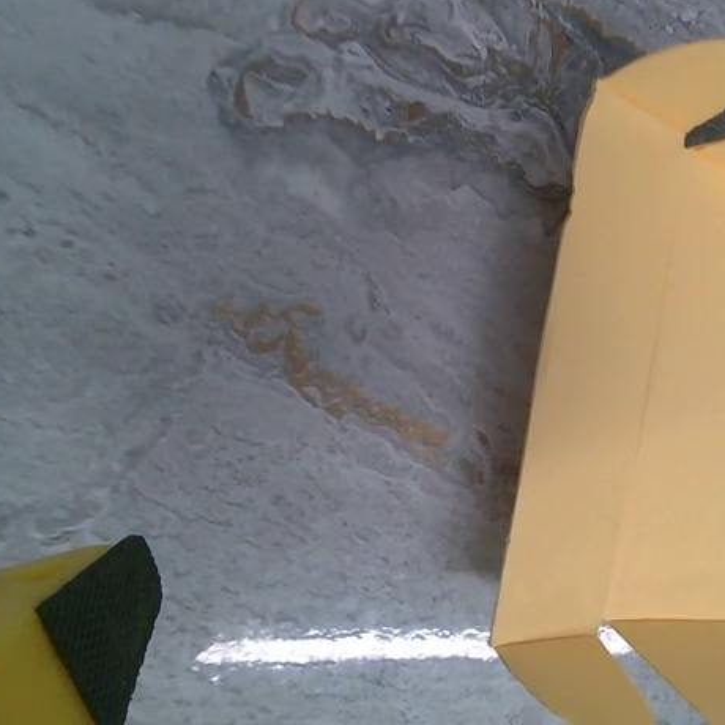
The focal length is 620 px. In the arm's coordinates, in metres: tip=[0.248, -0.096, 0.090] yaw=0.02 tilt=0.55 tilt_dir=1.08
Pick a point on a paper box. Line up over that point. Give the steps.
Paper box: pixel (719, 364)
Going straight down, the gripper lands at: (369, 484)
Error right in the picture ≈ 0.114 m
Error up in the picture ≈ 0.032 m
Picture right, in the arm's axes = (cos(yaw), sin(yaw)) = (cos(0.02), sin(0.02)) = (1.000, 0.020)
Picture up, in the arm's axes = (-sin(yaw), cos(yaw)) = (-0.020, 1.000)
Move = error right × picture right + error up × picture up = 0.114 × (1.000, 0.020) + 0.032 × (-0.020, 1.000) = (0.113, 0.034) m
Goal = tip + move = (0.248, -0.096) + (0.113, 0.034) = (0.361, -0.062) m
Length of the move = √(0.113² + 0.034²) = 0.118 m
Lined up before moving (within 0.02 m)? 0.118 ≥ 0.02, so no
